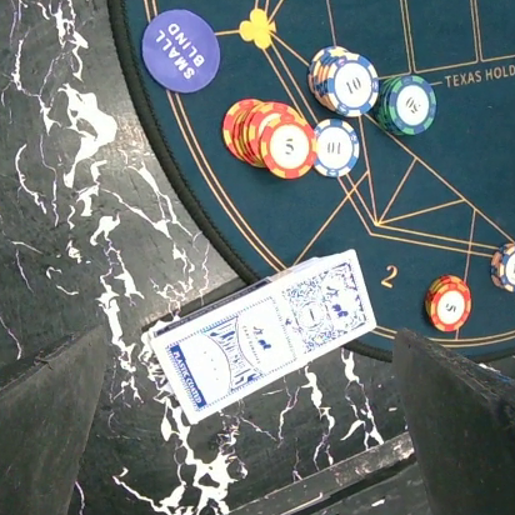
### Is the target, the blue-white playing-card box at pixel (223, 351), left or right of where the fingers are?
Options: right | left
left

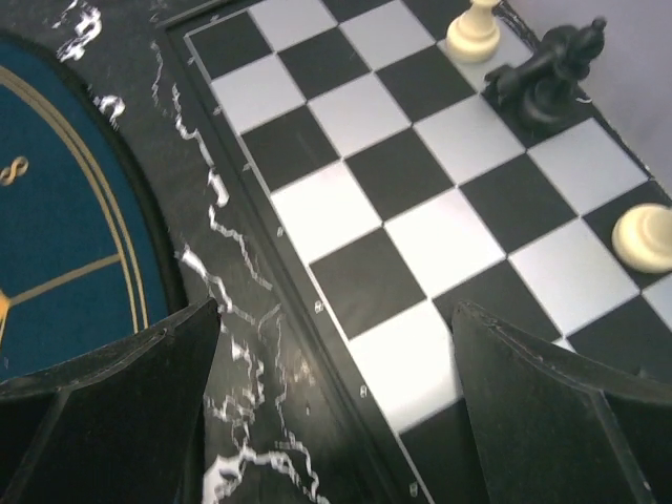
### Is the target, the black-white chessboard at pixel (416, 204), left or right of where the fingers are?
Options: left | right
right

